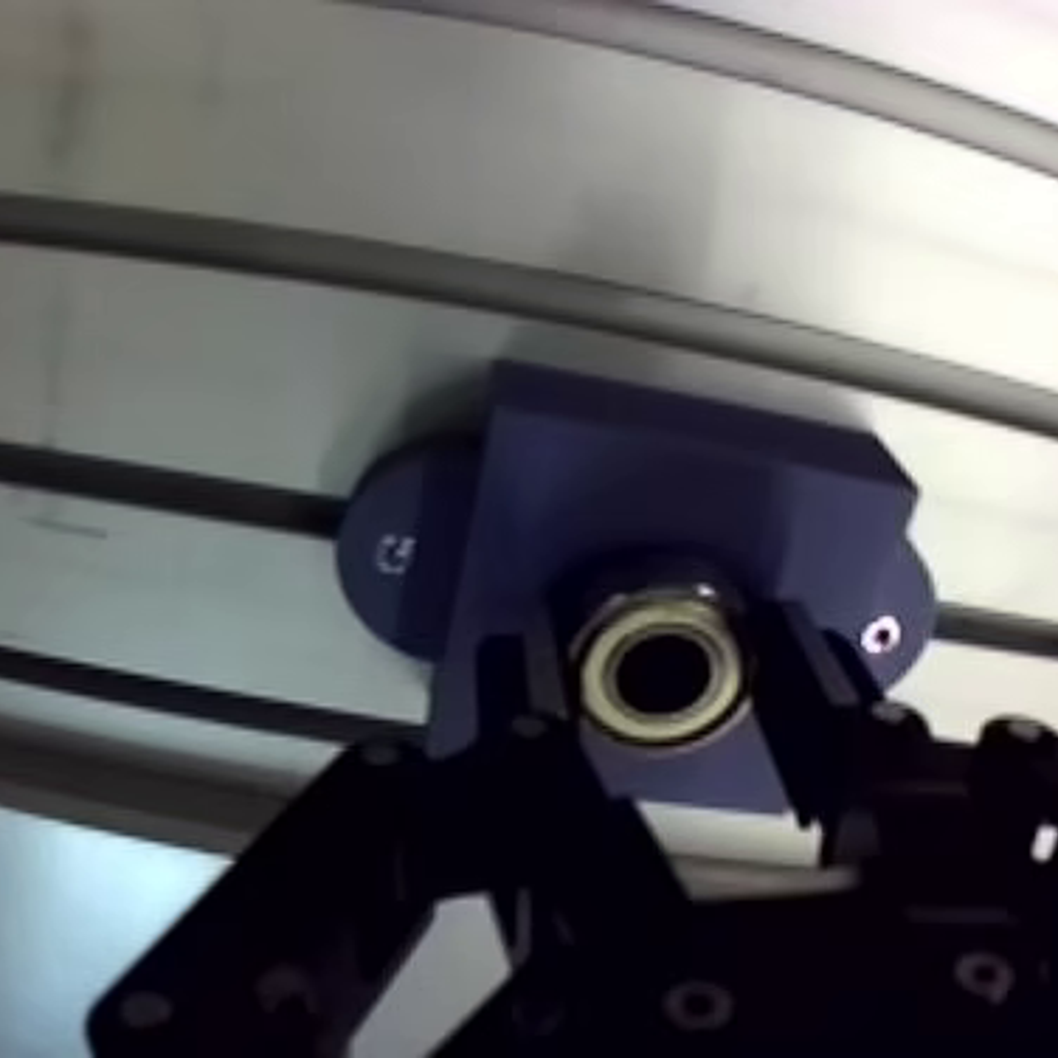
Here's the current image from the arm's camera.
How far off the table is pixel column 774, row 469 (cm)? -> About 2.5cm
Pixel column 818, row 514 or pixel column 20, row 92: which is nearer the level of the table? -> Pixel column 20, row 92
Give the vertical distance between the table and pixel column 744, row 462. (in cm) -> About 2.5cm
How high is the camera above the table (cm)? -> About 18.3cm
